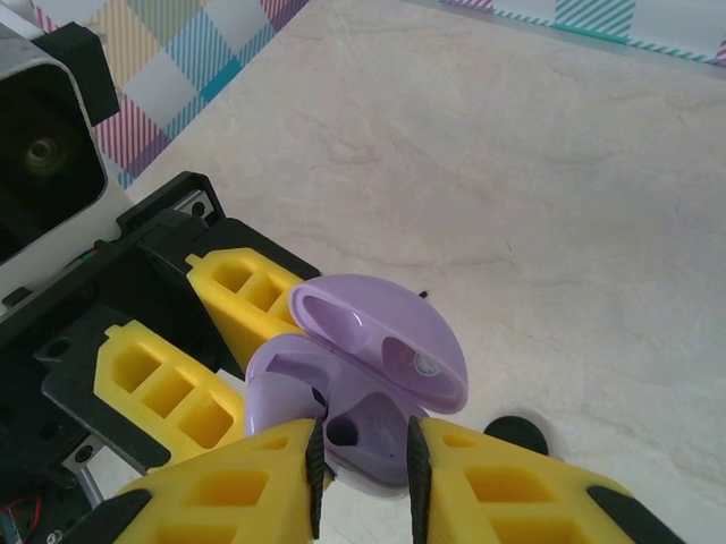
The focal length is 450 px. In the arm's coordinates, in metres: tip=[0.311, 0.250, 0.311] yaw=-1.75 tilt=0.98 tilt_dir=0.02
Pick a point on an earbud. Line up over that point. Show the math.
Earbud: pixel (273, 391)
Spot straight below the gripper: (372, 445)
Gap right in the picture ~ -0.018 m
Gap up in the picture ~ 0.010 m
Picture right, in the arm's axes = (cos(yaw), sin(yaw)) = (cos(-1.75), sin(-1.75)) = (-0.178, -0.984)
Picture up, in the arm's axes = (-sin(yaw), cos(yaw)) = (0.984, -0.178)
Move = gap right * picture right + gap up * picture up = -0.018 * (-0.178, -0.984) + 0.010 * (0.984, -0.178) = (0.013, 0.016) m
Target = tip + move = (0.311, 0.250) + (0.013, 0.016) = (0.324, 0.266) m
Length of the move = sqrt(0.013**2 + 0.016**2) = 0.021 m
Lined up already (within 0.02 m)? 0.021 >= 0.02, so no
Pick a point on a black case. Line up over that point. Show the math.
Black case: pixel (516, 433)
Spot straight below the gripper: (372, 445)
Gap right in the picture ~ 0.039 m
Gap up in the picture ~ 0.039 m
Picture right, in the arm's axes = (cos(yaw), sin(yaw)) = (cos(-1.75), sin(-1.75)) = (-0.178, -0.984)
Picture up, in the arm's axes = (-sin(yaw), cos(yaw)) = (0.984, -0.178)
Move = gap right * picture right + gap up * picture up = 0.039 * (-0.178, -0.984) + 0.039 * (0.984, -0.178) = (0.031, -0.045) m
Target = tip + move = (0.311, 0.250) + (0.031, -0.045) = (0.342, 0.205) m
Length of the move = sqrt(0.031**2 + (-0.045)**2) = 0.055 m
Lined up already (within 0.02 m)? 0.055 >= 0.02, so no
